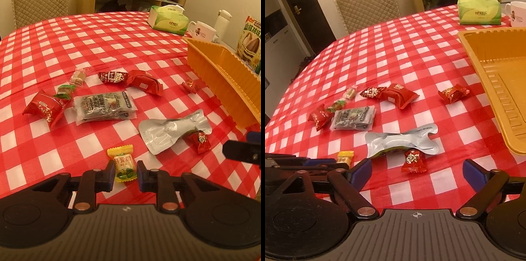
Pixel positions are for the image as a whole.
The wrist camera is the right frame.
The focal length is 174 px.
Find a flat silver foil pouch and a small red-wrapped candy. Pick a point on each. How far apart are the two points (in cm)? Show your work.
Flat silver foil pouch: pixel (403, 141), depth: about 23.2 cm
Small red-wrapped candy: pixel (413, 160), depth: about 21.4 cm
Offset in the image plane: about 2.7 cm
Depth offset = 23.2 - 21.4 = 1.8 cm
Distance = sqrt(offset in the image plane^2 + depth offset^2) = sqrt(2.7^2 + 1.8^2) = 3.2 cm
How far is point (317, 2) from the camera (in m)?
2.066
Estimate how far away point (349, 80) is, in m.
0.407
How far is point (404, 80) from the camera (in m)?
0.346
